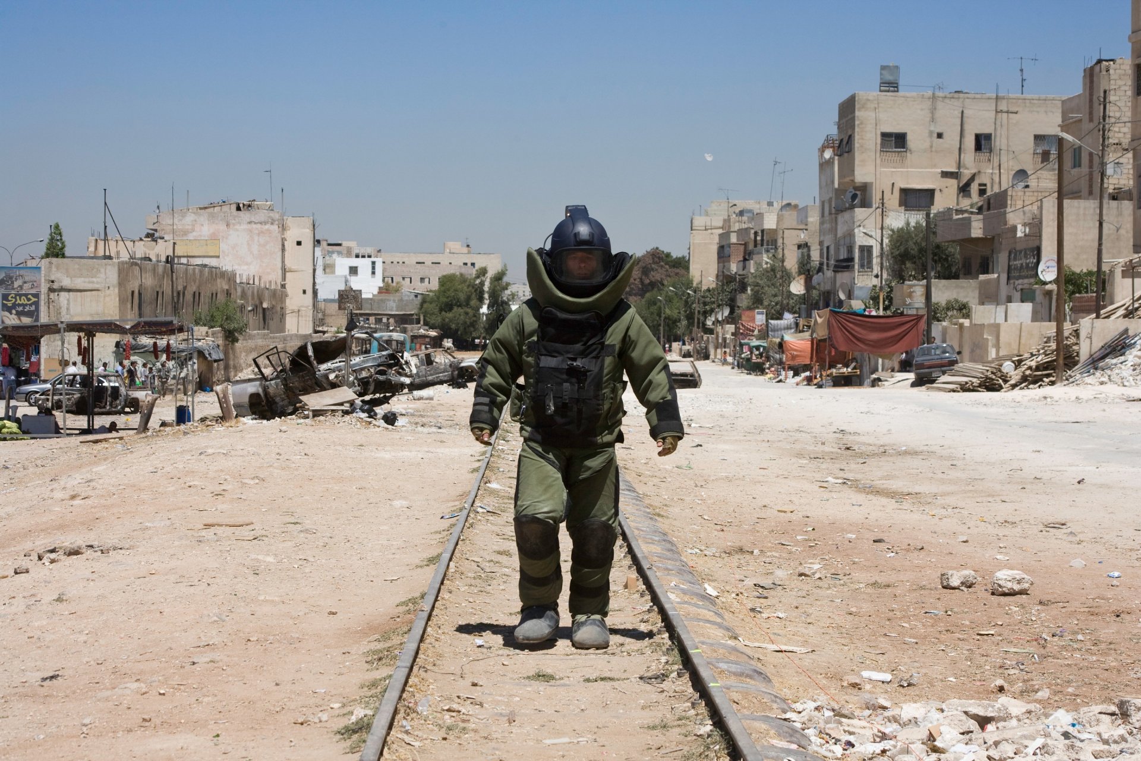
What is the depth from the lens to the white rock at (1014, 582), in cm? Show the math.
Edges: (991, 582), (1033, 582)
Physical span across the view ≈ 30.3 cm
Span in pixels = 1033 - 991 = 42 px
Focal length ≈ 1180 px
Depth = focal length · physical span / span in pixels = 1180 · 30.3 / 42 = 851.3 cm
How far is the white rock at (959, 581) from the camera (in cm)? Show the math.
Edges: (940, 580), (978, 579)
Physical span across the view ≈ 29.1 cm
Span in pixels = √((978 - 940)² + (580 - 579)²) = 38 px
Depth = focal length · physical span / span in pixels = 1180 · 29.1 / 38 = 903.6 cm
